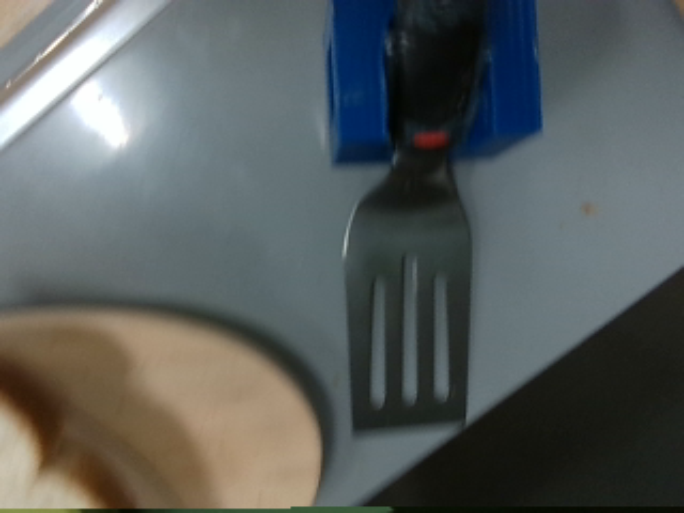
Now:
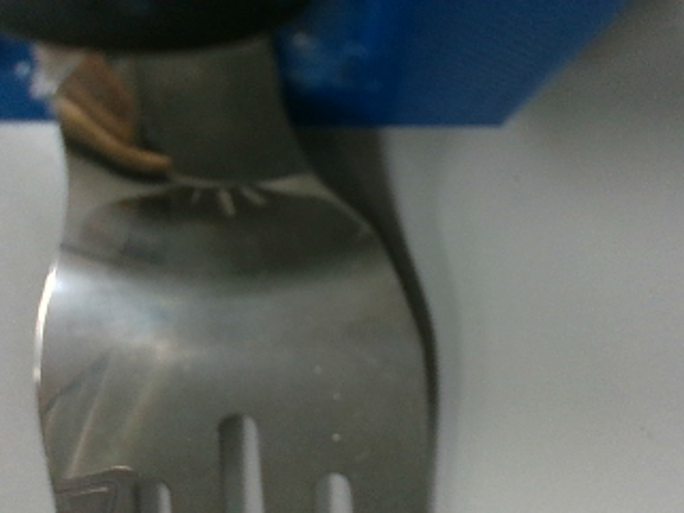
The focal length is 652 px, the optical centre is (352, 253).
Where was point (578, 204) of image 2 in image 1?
[523, 181]
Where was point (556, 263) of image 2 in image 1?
[516, 201]
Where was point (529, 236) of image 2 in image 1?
[507, 192]
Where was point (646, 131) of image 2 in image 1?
[544, 158]
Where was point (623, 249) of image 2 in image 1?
[537, 196]
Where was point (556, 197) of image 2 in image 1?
[516, 179]
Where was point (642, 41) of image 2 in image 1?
[543, 131]
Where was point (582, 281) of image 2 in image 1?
[524, 207]
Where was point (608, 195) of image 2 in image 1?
[532, 179]
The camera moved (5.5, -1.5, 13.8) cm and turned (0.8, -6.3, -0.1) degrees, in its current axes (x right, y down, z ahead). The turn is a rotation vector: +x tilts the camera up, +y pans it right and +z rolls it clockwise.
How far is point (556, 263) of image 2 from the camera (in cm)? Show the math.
Same point in image 1: (516, 201)
Lens distortion: small
Without the rotation = (516, 201) rotated by (-0.8, 6.3, 0.1) degrees = (595, 209)
Parallax in y = 209 - 263 = -54 px
Pixels from centre = 209 - 253 = -44 px
Depth = (focal length × move down - pixels from centre × move ahead) / parallax = (652 × (-1.5) - (-44) × 13.8) / (-54) = (-978 - (-607.2)) / (-54) = -370.8 / (-54) = 6.9 cm
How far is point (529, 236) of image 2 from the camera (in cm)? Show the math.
Same point in image 1: (507, 192)
Lens distortion: small
Without the rotation = (507, 192) rotated by (-0.8, 6.3, 0.1) degrees = (585, 200)
Parallax in x = 585 - 529 = 56 px
Pixels from centre = 585 - 352 = 233 px
Depth = (focal length × move right - pixels from centre × move ahead) / parallax = (652 × 5.5 - 233 × 13.8) / 56 = (3586 - 3215.4) / 56 = 370.6 / 56 = 6.6 cm
